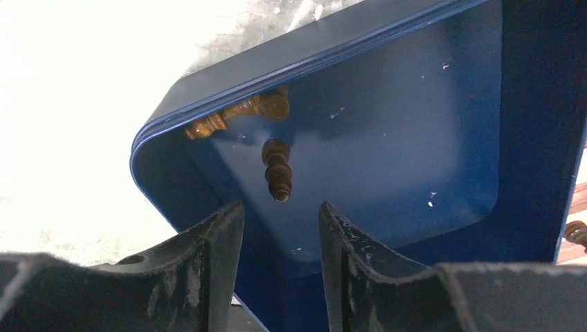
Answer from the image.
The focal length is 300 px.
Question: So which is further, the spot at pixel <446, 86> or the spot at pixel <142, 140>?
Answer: the spot at pixel <446, 86>

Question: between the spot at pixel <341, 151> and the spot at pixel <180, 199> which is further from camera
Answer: the spot at pixel <341, 151>

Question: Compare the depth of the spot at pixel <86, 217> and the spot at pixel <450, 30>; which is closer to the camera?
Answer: the spot at pixel <450, 30>

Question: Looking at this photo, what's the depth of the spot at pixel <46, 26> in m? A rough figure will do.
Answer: 0.14 meters

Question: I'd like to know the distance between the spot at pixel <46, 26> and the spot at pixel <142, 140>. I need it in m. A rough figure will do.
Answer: 0.09 meters

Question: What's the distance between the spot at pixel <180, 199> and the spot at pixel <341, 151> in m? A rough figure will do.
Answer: 0.10 meters

